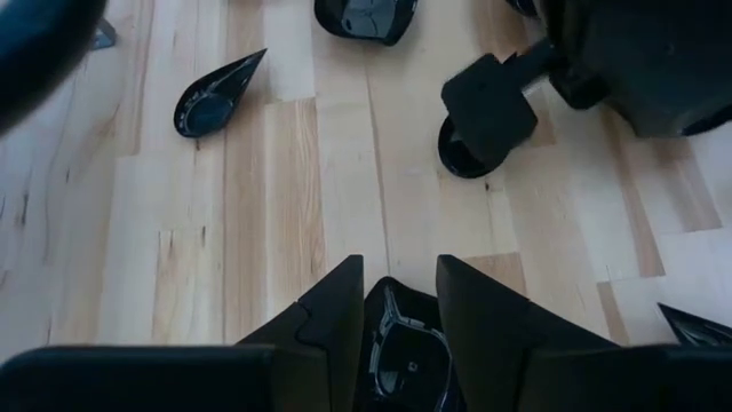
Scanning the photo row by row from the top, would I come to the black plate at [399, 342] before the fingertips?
No.

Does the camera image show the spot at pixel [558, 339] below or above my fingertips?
Below.

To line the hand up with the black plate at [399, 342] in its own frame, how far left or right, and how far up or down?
Right 0.4 inches, down 4.0 inches.

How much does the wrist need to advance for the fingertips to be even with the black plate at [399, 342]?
3.7 inches.

